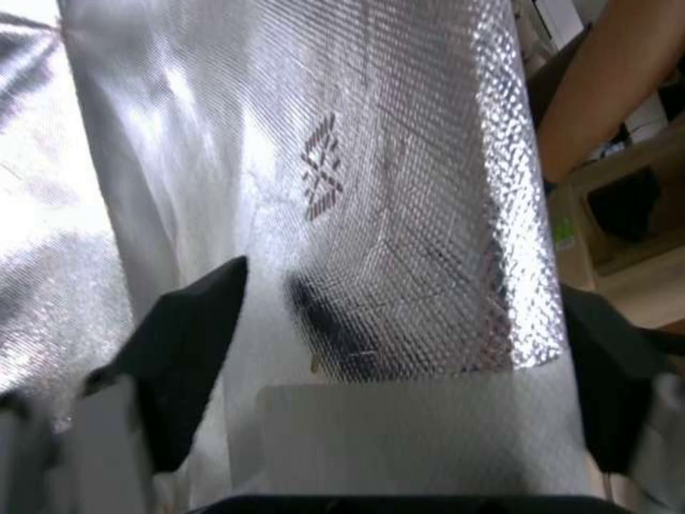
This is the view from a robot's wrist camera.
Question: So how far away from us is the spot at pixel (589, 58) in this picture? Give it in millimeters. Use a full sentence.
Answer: The z-distance from the camera to the spot at pixel (589, 58) is 600 mm.

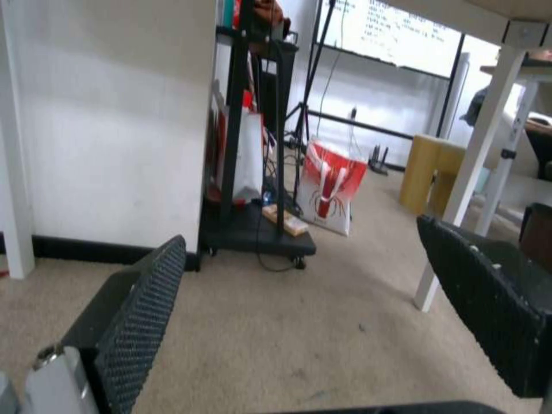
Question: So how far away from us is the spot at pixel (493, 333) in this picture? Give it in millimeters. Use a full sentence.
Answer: The z-distance from the camera to the spot at pixel (493, 333) is 77 mm.

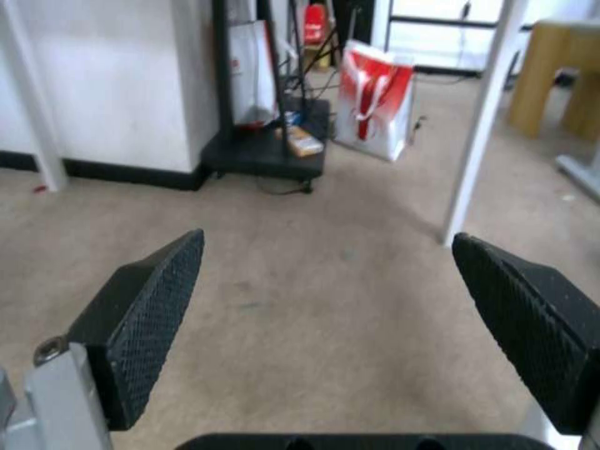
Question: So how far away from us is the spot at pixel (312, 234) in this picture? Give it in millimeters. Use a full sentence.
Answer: The z-distance from the camera to the spot at pixel (312, 234) is 856 mm.

